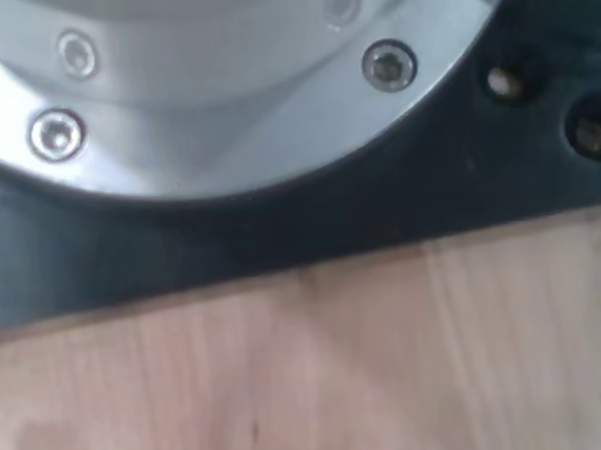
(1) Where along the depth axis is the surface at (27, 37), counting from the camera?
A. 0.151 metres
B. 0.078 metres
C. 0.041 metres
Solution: A
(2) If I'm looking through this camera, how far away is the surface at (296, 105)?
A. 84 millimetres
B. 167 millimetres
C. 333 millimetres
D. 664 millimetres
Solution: B
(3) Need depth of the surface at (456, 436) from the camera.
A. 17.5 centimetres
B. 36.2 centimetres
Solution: A
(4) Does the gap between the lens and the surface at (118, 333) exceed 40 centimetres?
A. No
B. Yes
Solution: A
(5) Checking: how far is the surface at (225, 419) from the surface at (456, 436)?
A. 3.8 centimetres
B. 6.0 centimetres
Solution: A
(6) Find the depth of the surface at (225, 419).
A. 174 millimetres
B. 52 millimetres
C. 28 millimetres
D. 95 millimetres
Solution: A
